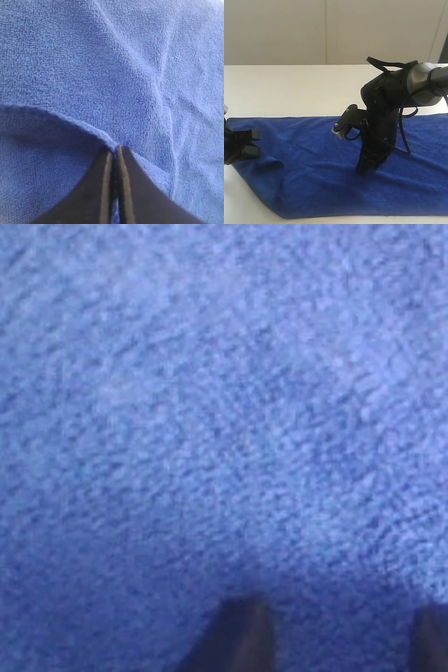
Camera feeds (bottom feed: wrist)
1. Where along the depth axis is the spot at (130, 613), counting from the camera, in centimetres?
Roughly 11.5 cm from the viewpoint.
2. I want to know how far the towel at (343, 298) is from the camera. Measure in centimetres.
Approximately 10.2 cm.
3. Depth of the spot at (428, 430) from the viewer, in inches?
That's 4.2 in.
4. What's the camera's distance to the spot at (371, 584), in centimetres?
Approximately 11.4 cm.
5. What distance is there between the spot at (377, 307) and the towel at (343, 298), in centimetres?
Just about 0.4 cm.
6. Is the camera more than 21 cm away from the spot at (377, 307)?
No
